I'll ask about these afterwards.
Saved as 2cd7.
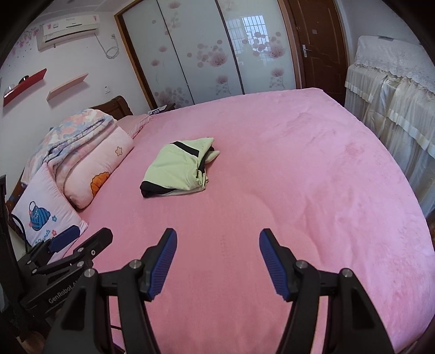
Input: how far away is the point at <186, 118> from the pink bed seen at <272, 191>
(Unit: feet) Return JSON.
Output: {"result_ft": 3.4}
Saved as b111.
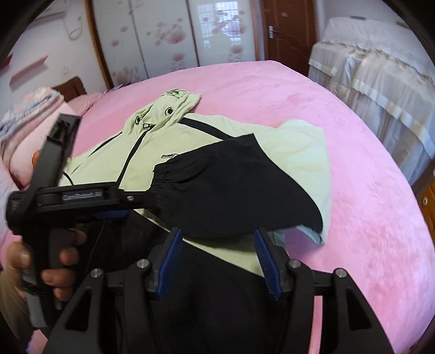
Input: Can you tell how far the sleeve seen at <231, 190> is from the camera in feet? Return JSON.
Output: {"result_ft": 0.7}
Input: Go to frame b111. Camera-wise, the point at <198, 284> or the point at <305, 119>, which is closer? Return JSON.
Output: {"result": "point at <198, 284>"}
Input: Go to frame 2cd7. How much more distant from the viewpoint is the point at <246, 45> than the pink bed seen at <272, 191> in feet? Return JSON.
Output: {"result_ft": 3.1}
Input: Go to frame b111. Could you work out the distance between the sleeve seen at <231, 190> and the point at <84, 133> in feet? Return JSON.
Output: {"result_ft": 2.7}
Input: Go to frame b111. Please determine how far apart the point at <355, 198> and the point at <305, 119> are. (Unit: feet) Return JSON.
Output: {"result_ft": 0.8}
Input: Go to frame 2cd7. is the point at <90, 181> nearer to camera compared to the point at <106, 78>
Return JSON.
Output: {"result": true}
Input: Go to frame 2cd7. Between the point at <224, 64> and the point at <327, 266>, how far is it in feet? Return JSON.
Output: {"result_ft": 7.2}
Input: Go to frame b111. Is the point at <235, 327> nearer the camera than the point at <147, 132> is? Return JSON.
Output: {"result": true}
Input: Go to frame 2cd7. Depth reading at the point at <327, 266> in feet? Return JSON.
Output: {"result_ft": 0.9}
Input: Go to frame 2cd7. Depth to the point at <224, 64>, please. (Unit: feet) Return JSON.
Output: {"result_ft": 5.5}
